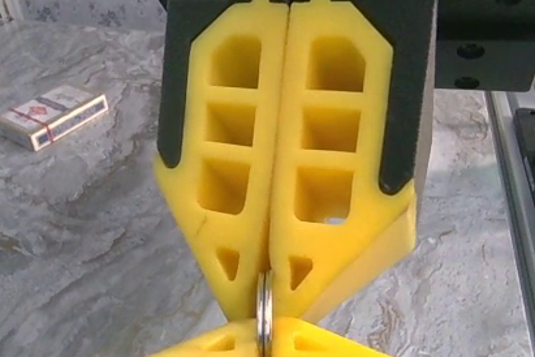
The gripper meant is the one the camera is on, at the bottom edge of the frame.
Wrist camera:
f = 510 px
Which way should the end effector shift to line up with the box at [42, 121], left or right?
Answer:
Left
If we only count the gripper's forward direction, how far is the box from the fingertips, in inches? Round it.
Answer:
Approx. 14 inches
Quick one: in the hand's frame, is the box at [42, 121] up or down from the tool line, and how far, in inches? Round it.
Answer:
4 inches down
